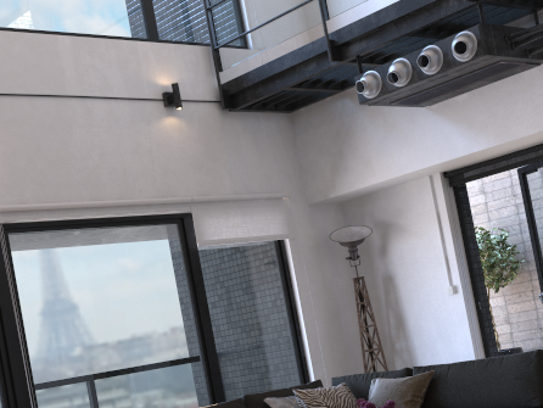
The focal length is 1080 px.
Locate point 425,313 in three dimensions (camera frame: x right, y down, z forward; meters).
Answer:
(1.18, 0.85, 8.41)

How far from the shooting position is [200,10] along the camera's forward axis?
8425 millimetres

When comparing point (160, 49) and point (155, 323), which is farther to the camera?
point (160, 49)

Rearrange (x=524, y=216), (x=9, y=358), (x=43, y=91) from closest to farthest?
(x=9, y=358), (x=43, y=91), (x=524, y=216)

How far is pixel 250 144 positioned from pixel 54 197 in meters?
1.92

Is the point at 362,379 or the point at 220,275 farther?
the point at 220,275

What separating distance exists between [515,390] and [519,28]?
88.5 inches

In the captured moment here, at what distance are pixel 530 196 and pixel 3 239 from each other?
14.0 feet

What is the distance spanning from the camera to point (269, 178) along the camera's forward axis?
8.45 metres

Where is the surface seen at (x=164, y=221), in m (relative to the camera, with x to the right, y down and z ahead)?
(-0.76, 0.12, 7.69)

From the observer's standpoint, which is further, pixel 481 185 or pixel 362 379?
pixel 481 185

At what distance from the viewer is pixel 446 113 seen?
777 centimetres

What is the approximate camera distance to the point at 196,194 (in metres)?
7.87

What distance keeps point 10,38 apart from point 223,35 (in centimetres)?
179

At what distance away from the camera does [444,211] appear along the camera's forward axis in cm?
827

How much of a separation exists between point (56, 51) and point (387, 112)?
8.07 ft

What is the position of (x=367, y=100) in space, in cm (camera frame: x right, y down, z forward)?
(62, -67, 733)

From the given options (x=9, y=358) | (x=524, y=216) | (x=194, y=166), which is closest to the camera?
(x=9, y=358)

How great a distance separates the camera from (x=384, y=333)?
8.70 m

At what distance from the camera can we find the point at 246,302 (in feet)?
26.6

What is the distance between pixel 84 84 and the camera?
7.37 meters

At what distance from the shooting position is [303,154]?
28.5 ft

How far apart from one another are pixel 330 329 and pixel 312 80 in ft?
6.44
